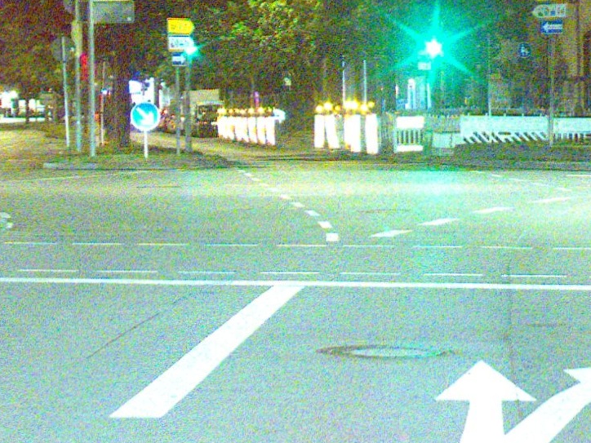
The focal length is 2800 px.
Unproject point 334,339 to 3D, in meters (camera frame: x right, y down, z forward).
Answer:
(0.25, 0.75, 17.85)

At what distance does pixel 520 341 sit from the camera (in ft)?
58.5

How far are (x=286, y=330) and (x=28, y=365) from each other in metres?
2.85

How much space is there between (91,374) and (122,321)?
3.79 m

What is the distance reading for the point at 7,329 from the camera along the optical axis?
18567 millimetres

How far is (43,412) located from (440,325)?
5429 mm

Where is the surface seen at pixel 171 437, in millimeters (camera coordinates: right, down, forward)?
(-562, 975, 12746)

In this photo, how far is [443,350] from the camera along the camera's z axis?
17.2 meters

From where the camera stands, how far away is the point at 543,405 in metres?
14.2

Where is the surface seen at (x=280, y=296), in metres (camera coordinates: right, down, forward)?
(-0.12, 0.57, 21.71)

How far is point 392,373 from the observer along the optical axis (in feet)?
51.8

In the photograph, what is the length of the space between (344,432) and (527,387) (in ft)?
7.42

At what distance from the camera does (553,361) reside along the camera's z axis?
16.5m

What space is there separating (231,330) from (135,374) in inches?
123

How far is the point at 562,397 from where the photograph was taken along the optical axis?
14590 millimetres

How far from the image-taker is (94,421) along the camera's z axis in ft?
44.0

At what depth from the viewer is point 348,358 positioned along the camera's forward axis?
54.7ft
